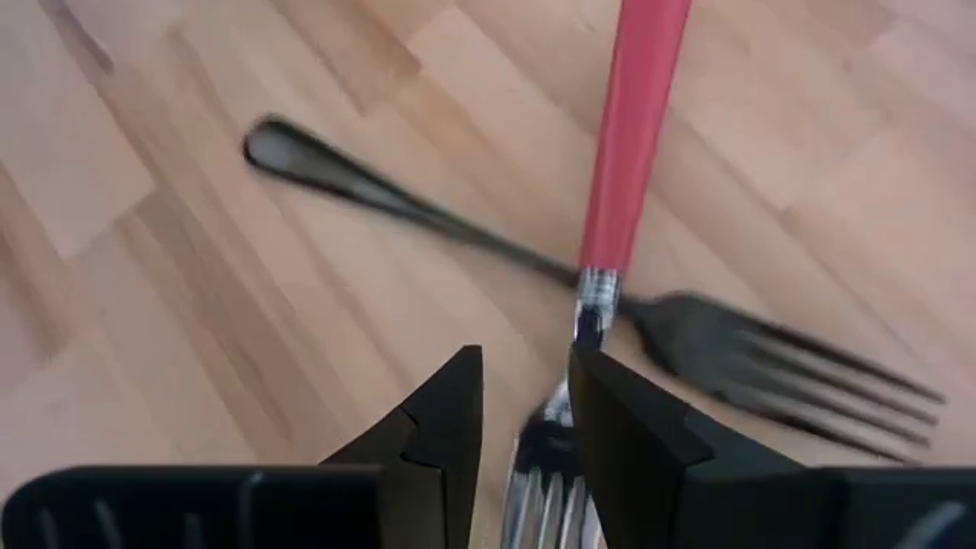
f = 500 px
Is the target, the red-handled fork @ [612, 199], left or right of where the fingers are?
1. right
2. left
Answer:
1
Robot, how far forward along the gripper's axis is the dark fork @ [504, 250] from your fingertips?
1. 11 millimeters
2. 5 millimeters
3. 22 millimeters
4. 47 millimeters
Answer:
4
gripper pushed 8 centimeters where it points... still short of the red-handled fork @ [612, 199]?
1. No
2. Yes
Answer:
1
